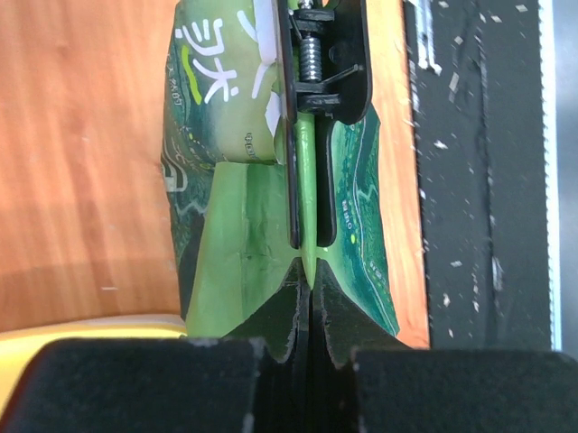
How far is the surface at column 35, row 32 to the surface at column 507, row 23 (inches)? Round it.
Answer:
14
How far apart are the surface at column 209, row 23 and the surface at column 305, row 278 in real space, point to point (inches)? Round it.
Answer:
4
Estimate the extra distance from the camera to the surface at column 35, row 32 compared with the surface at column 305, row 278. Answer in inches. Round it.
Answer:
7
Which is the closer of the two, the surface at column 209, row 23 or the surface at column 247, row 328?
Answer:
surface at column 247, row 328
